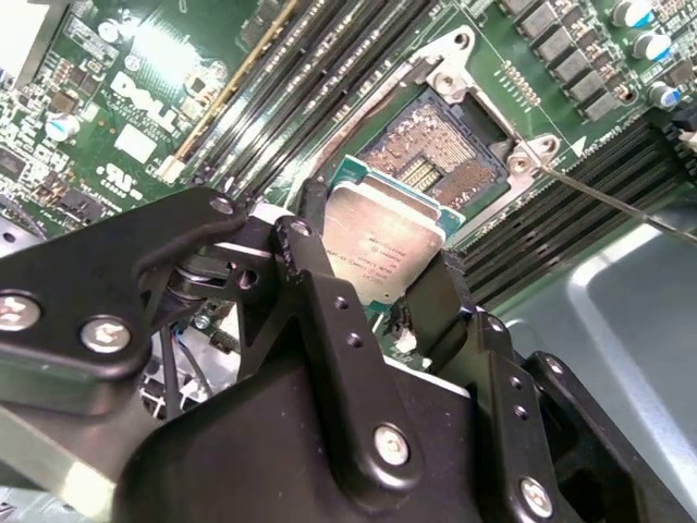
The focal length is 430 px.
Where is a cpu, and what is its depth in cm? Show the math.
Location: (383, 242)
Edge pixels: (330, 189), (424, 270)
Apparent size = sqrt((424 - 330)**2 + (270 - 189)**2) = 124 px
Real size ~ 4.4 cm
Depth = focal length * real size / apparent size = 430 * 4.4 / 124 = 15.3 cm
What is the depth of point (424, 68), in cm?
15.6
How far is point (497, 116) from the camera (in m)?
0.159
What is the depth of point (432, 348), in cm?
13.2
